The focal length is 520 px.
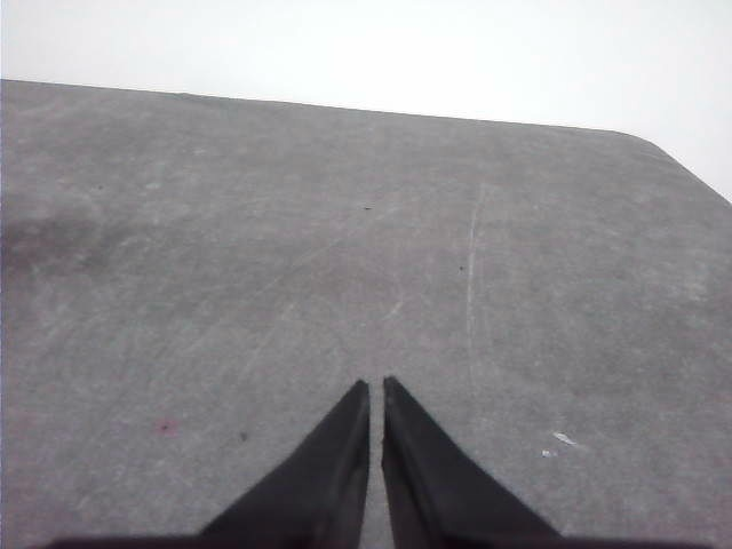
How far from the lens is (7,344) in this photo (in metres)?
0.278

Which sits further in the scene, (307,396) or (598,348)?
(598,348)

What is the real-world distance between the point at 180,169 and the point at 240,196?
77 mm

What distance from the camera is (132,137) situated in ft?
1.752

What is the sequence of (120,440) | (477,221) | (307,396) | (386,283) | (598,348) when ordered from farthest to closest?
(477,221) > (386,283) > (598,348) > (307,396) > (120,440)

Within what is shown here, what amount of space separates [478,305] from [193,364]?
182 mm

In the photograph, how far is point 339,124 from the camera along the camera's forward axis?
2.083ft

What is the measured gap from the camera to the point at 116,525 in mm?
203

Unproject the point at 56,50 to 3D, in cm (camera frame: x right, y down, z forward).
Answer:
(-40.3, -28.0, 65.3)

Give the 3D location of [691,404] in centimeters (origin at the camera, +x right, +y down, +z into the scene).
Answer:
(17.5, 7.3, 28.8)

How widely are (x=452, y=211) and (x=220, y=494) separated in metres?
0.316

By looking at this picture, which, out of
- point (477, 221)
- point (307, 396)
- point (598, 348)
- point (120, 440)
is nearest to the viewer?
point (120, 440)

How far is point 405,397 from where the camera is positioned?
11.4cm

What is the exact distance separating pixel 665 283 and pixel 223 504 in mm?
344

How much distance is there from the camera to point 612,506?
9.07 inches

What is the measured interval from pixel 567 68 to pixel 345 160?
33.6 cm

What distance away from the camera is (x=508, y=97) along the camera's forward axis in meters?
0.685

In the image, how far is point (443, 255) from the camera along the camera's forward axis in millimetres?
398

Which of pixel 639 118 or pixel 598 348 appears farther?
pixel 639 118

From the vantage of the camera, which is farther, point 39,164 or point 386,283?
point 39,164

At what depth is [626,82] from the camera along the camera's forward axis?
67.3 centimetres

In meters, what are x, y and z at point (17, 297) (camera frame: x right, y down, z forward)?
(-0.214, 0.015, 0.310)

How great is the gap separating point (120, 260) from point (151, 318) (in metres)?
0.071
